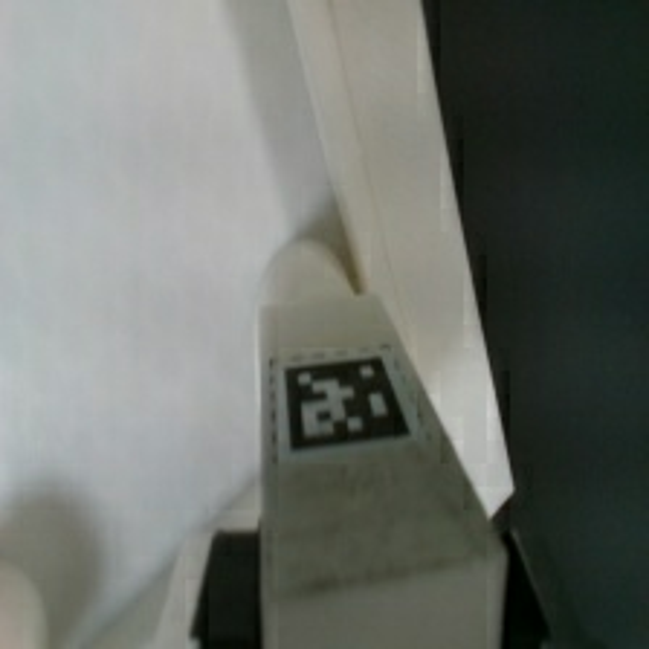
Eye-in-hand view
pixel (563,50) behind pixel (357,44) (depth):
40 millimetres.
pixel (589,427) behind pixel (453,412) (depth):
45 millimetres.
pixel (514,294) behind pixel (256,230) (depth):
25 millimetres.
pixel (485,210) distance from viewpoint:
155 millimetres.
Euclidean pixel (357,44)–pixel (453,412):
67 millimetres.
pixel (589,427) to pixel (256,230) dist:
138 millimetres.
